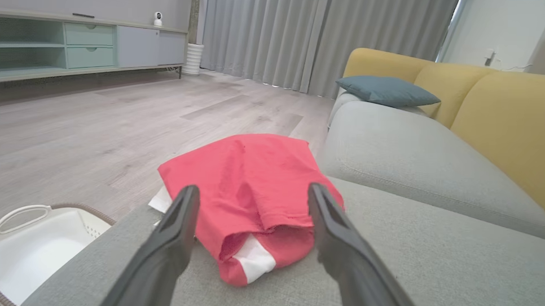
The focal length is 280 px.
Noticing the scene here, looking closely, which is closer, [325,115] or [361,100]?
[361,100]

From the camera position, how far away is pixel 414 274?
315mm

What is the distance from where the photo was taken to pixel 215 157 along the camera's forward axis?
1.195 feet

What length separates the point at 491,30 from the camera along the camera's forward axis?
2204 mm

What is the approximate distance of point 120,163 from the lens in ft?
3.733

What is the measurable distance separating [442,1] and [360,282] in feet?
13.362

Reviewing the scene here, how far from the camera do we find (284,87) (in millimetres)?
3941

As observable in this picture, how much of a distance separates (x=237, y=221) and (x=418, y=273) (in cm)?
21.6

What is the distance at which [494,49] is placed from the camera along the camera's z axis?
2.059 metres

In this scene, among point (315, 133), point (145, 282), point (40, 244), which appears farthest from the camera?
point (315, 133)

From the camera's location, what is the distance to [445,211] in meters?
0.494

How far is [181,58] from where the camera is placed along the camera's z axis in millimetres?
3005

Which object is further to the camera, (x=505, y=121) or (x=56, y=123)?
(x=56, y=123)

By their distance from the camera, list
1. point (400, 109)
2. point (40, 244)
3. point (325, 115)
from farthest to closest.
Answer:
point (325, 115) > point (400, 109) > point (40, 244)

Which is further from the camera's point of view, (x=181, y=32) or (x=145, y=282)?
(x=181, y=32)

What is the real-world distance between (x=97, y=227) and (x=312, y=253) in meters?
0.553

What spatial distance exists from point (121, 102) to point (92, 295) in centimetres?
196.1

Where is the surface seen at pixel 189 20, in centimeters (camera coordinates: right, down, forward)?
(-98.8, -159.1, 329.9)

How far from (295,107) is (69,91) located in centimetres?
195.6

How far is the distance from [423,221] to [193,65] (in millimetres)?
3388

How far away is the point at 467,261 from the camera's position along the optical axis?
1.156 ft

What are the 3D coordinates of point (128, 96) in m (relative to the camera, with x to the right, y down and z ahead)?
(-1.122, -0.446, 2.088)

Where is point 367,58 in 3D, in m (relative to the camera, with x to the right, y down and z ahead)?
(0.917, -0.912, 2.791)
